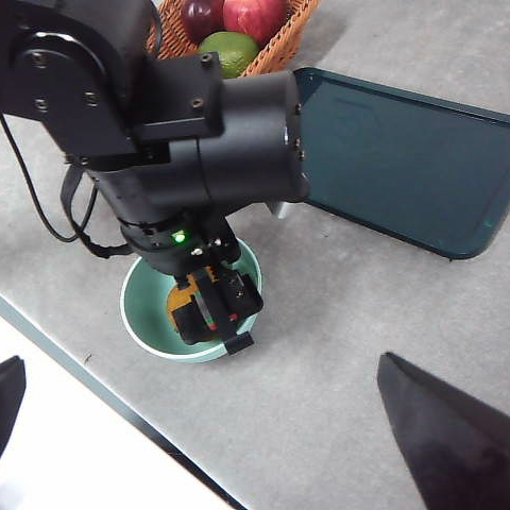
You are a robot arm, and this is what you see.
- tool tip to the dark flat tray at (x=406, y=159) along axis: 36 centimetres
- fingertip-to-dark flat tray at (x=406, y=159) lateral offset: Right 20 centimetres
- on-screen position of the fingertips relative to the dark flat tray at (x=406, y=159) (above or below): Below
